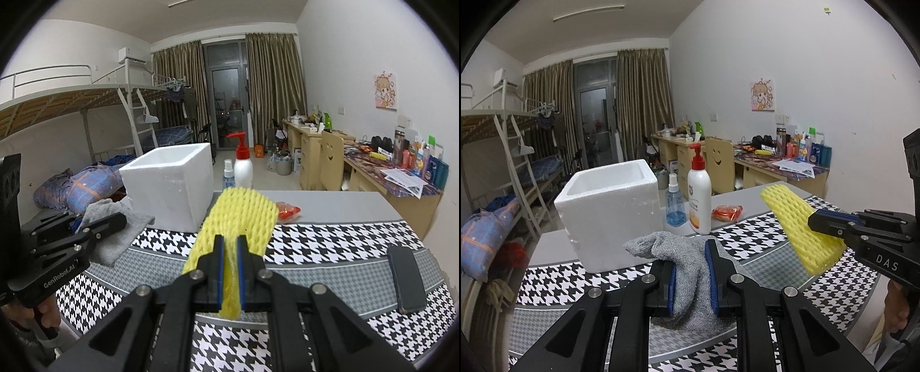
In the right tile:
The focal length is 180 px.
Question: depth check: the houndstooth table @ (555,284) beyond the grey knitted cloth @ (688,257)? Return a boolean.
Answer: true

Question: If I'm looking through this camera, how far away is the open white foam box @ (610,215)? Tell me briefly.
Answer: 253 millimetres.

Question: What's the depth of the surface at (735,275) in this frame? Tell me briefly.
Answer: About 80 millimetres from the camera.

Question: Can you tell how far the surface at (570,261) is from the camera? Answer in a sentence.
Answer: It's roughly 310 millimetres from the lens.

